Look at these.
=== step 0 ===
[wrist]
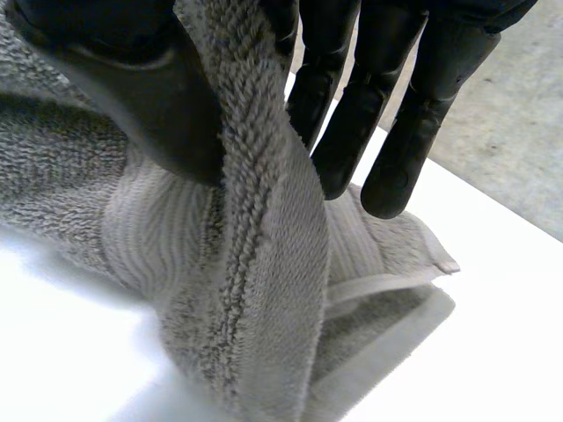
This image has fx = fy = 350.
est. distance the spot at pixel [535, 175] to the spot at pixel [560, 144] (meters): 0.059
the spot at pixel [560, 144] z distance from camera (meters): 0.562
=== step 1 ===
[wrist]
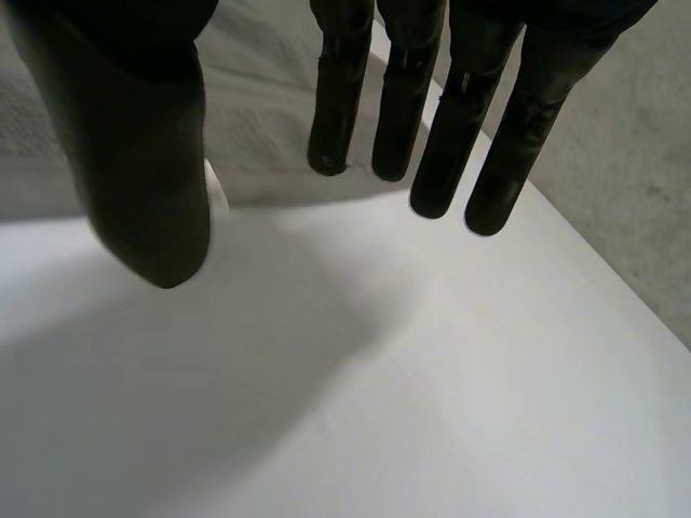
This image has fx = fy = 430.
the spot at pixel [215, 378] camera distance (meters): 0.142
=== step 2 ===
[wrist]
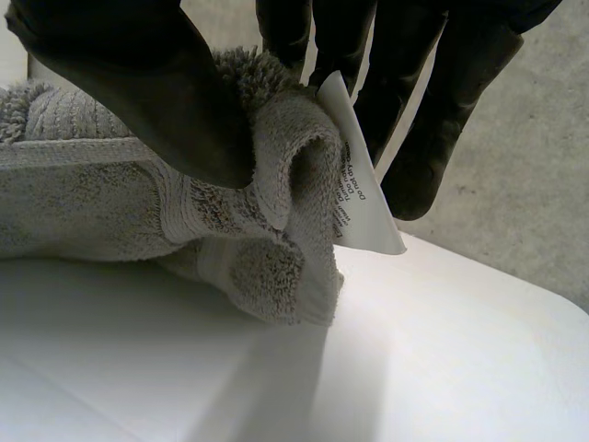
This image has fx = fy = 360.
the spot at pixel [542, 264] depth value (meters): 0.568
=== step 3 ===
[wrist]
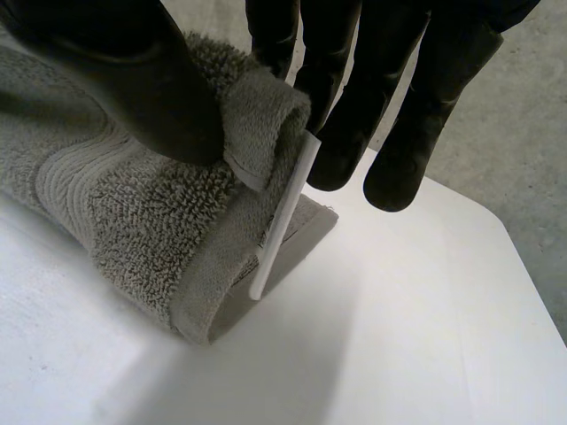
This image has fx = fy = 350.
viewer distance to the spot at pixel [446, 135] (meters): 0.612
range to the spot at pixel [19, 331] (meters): 0.164
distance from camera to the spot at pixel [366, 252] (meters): 0.337
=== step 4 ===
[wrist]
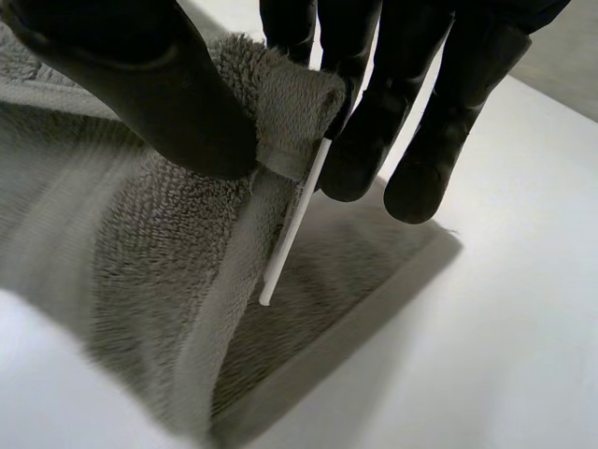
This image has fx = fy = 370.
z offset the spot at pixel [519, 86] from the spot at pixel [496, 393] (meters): 0.336
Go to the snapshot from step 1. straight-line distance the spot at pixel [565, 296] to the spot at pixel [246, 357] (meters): 0.341
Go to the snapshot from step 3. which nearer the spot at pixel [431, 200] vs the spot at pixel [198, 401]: spot at pixel [198, 401]
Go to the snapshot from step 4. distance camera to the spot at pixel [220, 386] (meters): 0.177
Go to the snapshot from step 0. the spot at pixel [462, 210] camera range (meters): 0.523
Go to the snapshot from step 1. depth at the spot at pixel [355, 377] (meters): 0.177
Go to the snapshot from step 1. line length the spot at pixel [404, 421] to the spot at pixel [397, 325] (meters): 0.051
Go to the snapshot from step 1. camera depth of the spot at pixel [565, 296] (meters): 0.393
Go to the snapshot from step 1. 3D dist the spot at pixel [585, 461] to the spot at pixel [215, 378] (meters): 0.219
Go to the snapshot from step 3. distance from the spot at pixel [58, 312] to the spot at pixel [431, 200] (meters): 0.508
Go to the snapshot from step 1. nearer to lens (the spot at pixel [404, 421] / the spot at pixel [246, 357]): spot at pixel [246, 357]
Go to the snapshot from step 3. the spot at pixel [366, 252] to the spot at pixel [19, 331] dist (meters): 0.270
